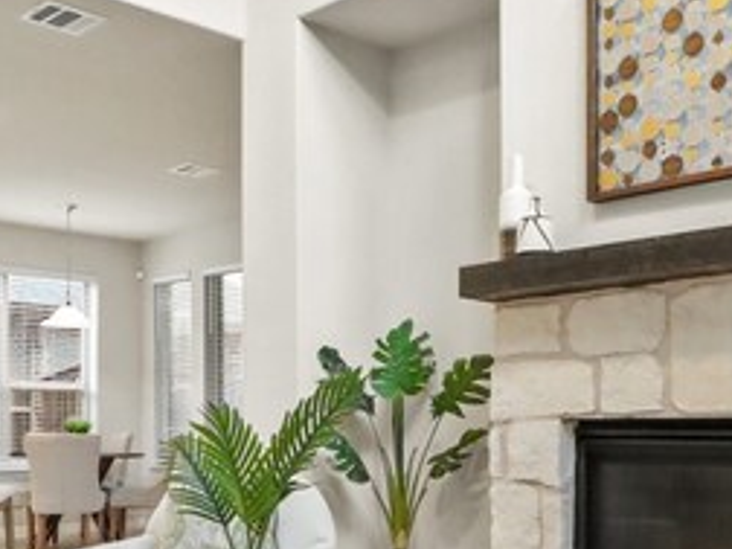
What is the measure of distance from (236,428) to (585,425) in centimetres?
177

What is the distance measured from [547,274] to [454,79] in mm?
1494

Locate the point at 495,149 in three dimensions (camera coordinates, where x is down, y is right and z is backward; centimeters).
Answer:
(-50, 52, -438)

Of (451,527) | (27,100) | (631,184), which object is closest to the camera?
(631,184)

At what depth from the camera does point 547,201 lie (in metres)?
3.64

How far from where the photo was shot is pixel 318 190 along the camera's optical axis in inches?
177

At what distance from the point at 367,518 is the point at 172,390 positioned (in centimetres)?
530

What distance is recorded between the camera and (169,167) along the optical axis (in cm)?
700

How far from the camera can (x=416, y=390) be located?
4.18m

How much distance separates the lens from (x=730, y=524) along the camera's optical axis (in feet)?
10.6

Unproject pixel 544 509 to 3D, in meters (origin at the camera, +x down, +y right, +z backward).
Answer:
(0.79, 0.59, -3.41)

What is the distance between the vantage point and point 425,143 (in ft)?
15.2

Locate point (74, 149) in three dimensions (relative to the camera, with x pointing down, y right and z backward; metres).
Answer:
(-0.81, -1.91, -6.52)

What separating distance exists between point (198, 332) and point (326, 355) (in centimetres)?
484

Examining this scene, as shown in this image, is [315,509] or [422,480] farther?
[422,480]

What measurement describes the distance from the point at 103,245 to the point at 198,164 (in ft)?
9.05

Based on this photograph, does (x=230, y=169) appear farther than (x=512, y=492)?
Yes

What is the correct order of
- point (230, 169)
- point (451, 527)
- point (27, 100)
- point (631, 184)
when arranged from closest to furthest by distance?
point (631, 184) < point (451, 527) < point (27, 100) < point (230, 169)

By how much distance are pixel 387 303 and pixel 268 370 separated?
2.07 feet

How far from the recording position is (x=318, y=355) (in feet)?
14.3

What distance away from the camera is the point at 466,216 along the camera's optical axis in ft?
14.5

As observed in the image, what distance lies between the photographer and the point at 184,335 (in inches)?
366

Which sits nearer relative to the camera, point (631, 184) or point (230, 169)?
point (631, 184)
